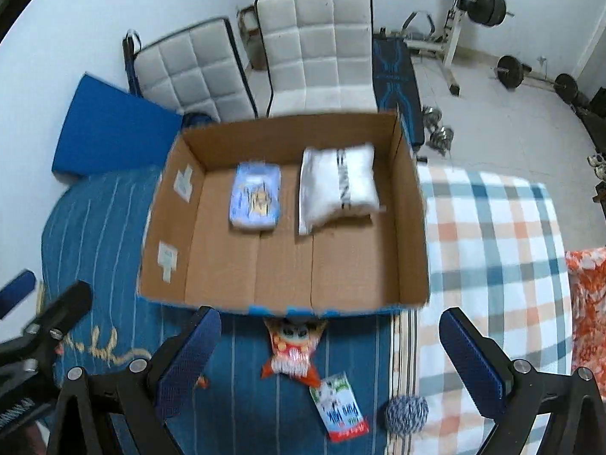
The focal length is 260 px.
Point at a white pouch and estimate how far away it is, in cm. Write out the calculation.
Position in the image: (336, 179)
Edges: (299, 192), (374, 185)
Apparent span = √((374 - 299)² + (192 - 185)²) = 75 px
Real span ≈ 10.5 cm
Depth = focal length × real span / apparent span = 260 × 10.5 / 75 = 36.4 cm
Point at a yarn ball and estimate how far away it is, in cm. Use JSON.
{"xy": [405, 411], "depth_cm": 24.9}
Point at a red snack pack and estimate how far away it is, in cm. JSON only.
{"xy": [294, 341], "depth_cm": 29.6}
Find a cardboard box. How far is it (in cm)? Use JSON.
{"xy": [355, 266], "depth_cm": 35.8}
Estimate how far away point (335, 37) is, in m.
0.73
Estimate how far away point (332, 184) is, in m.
0.34
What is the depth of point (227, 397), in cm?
30.2
